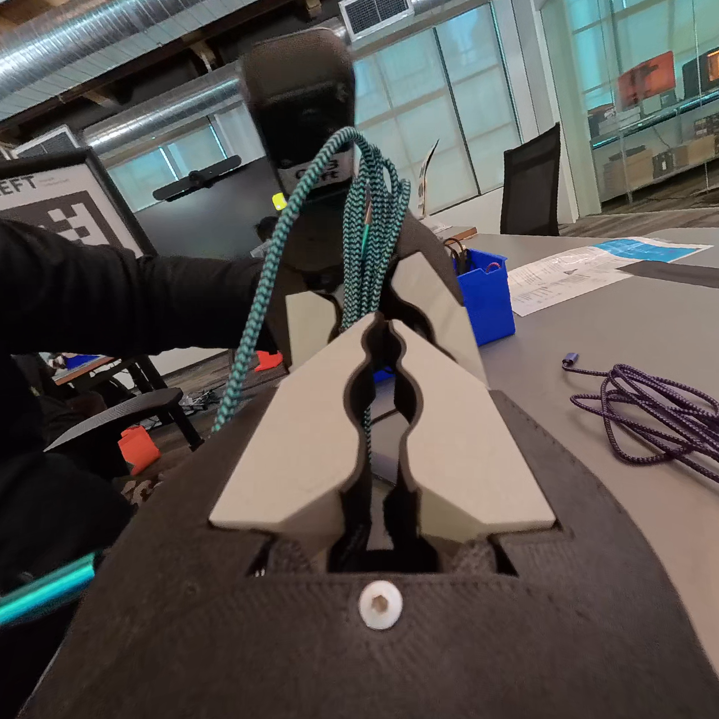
<question>how far away is the spot at x=118, y=36 from the camera in this shot
1. 4.38 meters 2. 2.70 meters 3. 7.11 meters</question>
<answer>2.</answer>
<question>Camera distance of the spot at x=258, y=54?
1. 0.06 meters 2. 0.04 meters 3. 0.09 meters 4. 0.13 meters</question>
<answer>4.</answer>
<question>From this vantage point, how far off is the spot at x=129, y=366?
1. 1.41 meters 2. 0.36 meters 3. 2.79 meters 4. 0.71 meters</question>
<answer>3.</answer>
<question>is the camera less than 0.3 meters away from the spot at x=32, y=351
1. No 2. Yes</question>
<answer>1.</answer>
<question>How far off is the spot at x=718, y=64 from whoever took this picture?
1. 0.84 meters 2. 1.75 meters 3. 3.64 meters 4. 7.59 meters</question>
<answer>3.</answer>
<question>Looking at this photo, would you say the spot at x=542, y=83 is nearer to the camera than the spot at x=262, y=246?
1. Yes 2. No</question>
<answer>2.</answer>
